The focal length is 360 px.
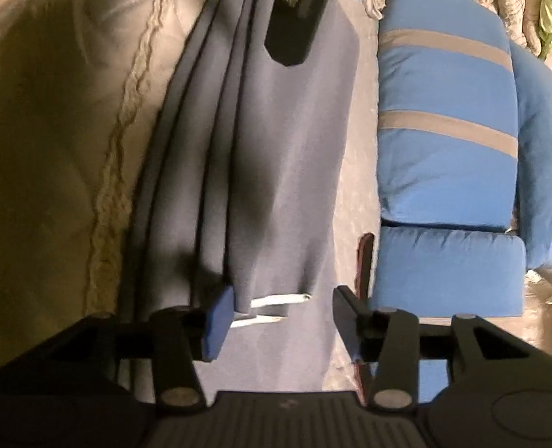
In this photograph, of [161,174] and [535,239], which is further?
[535,239]

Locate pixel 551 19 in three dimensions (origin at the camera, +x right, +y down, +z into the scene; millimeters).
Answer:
(766, -557, 657)

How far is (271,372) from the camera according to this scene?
234 millimetres

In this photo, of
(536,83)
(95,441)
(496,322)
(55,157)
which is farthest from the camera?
(536,83)

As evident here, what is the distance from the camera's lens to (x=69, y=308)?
0.128 metres

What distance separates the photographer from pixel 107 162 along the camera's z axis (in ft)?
0.471

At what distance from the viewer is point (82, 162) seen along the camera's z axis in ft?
0.447

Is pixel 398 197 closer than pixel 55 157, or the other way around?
pixel 55 157

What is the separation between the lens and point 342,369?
47.9cm

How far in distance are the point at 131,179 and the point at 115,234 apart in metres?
0.025

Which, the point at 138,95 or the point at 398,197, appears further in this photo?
the point at 398,197

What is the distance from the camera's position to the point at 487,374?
58mm

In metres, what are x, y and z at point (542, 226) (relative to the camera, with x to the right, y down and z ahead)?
(0.598, 0.014, 0.648)

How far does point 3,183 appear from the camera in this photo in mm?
114

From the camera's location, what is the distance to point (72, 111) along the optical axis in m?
0.134

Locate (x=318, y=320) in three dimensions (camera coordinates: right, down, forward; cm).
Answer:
(3.5, 8.1, 29.2)

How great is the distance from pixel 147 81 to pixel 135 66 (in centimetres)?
1.0

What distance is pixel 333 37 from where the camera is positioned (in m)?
0.249

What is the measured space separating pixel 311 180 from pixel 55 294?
6.63 inches

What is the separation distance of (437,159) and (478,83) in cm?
21.3

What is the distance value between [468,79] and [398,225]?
13.92 inches

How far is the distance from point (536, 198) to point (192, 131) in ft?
2.639

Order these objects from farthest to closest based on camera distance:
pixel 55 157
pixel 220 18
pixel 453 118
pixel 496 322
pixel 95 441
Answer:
pixel 453 118 → pixel 496 322 → pixel 220 18 → pixel 55 157 → pixel 95 441
